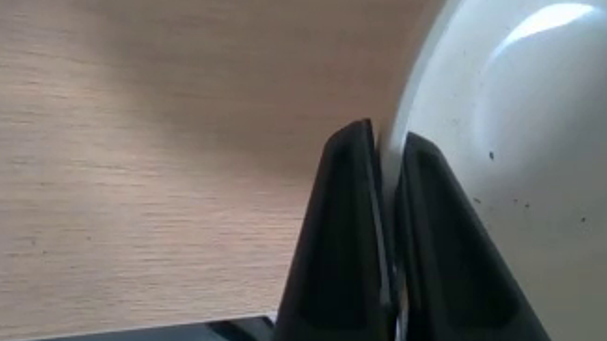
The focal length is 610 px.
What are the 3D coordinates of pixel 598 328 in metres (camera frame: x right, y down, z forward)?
(0.080, 0.043, 0.158)

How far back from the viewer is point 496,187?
156mm

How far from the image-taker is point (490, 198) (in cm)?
15.6

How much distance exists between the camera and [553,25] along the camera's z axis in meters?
0.15

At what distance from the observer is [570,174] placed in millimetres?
161

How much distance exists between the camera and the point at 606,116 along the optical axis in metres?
0.16

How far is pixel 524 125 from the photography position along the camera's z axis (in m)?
0.15

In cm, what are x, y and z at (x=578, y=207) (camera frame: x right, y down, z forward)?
(7.6, 1.0, 16.3)

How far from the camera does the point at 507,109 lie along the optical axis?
0.15m

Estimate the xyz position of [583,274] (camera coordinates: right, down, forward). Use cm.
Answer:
(7.8, 2.9, 16.4)

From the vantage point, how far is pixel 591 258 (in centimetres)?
16.5

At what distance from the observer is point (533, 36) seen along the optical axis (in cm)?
14.7
